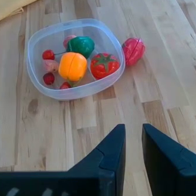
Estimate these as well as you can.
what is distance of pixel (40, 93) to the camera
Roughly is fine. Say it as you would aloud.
Thirty-eight centimetres
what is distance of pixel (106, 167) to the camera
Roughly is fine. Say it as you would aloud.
Six centimetres
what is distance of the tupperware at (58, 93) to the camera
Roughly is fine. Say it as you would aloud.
Thirty-three centimetres
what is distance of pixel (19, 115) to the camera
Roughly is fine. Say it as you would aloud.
Thirty-six centimetres
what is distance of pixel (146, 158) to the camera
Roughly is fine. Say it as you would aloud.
Nine centimetres
